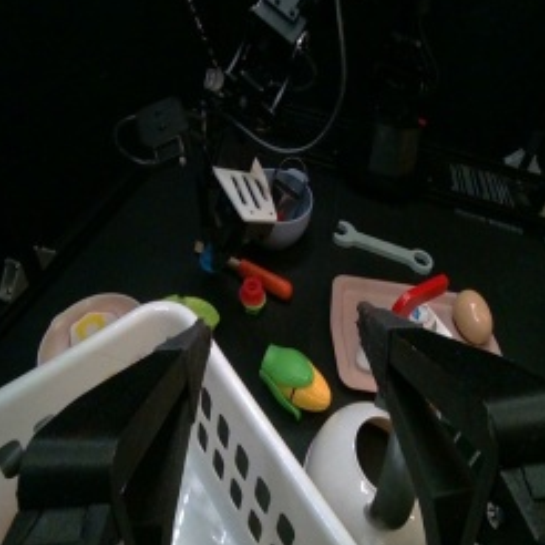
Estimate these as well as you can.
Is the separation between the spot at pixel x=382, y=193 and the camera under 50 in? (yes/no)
Yes.
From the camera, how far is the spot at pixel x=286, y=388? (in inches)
~15.6 in.
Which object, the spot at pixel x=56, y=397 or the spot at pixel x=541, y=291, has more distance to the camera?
The spot at pixel x=541, y=291.
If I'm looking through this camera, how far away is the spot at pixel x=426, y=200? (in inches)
~28.1 in.
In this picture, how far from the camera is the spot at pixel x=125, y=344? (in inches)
~11.3 in.
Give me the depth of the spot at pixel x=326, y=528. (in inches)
~8.0 in.
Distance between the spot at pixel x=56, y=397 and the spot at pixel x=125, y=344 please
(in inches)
~2.2 in.
